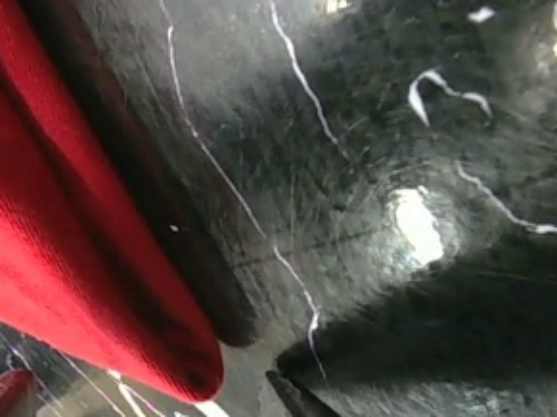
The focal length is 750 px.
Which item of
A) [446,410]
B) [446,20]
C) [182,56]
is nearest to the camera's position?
[446,20]

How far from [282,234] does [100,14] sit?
0.132 ft

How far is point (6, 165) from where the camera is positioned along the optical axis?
0.117 m

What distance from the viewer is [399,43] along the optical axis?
3.07 inches

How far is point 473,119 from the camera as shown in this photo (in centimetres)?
7.9

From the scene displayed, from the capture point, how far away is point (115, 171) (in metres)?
0.126

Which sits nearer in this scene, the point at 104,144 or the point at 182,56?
the point at 182,56

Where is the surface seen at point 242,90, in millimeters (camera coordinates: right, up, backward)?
(-5, 15, -96)

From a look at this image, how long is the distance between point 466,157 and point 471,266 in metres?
0.017

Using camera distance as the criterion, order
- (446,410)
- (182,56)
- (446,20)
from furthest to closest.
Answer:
1. (446,410)
2. (182,56)
3. (446,20)

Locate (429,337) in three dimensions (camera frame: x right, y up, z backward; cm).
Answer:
(2.1, -1.8, -10.9)

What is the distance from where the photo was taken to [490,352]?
10.3 centimetres

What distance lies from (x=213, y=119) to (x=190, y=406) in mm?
113

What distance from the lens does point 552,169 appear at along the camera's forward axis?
0.256 ft

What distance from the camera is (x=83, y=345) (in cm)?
15.3

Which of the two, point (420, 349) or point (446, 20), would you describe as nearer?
point (446, 20)

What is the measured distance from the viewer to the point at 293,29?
0.084 m

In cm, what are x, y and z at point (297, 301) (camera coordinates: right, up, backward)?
(0.3, -1.5, -12.3)

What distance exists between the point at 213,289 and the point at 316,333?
0.023m

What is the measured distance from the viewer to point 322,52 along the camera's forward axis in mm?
84

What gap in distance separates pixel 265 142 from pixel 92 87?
32 millimetres

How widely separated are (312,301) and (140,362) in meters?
0.039
